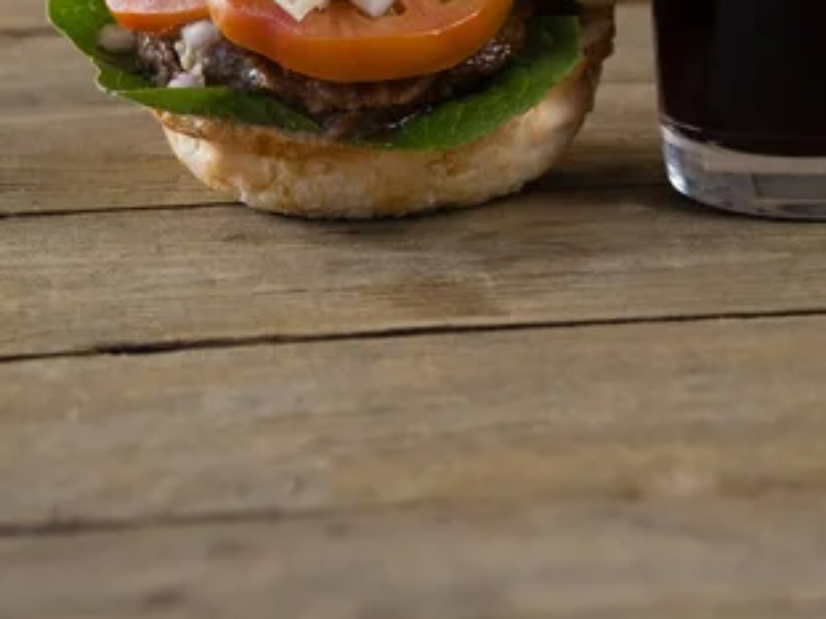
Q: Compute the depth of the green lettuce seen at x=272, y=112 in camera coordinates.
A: 0.654 meters.
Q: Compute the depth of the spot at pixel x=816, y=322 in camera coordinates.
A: 0.609 meters.
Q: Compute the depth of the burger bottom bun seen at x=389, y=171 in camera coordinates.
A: 0.662 meters.
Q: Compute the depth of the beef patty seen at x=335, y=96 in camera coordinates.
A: 0.655 meters.
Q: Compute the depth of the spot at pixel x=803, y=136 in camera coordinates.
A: 0.649 meters.
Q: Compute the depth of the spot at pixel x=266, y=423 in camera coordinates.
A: 0.570 meters.
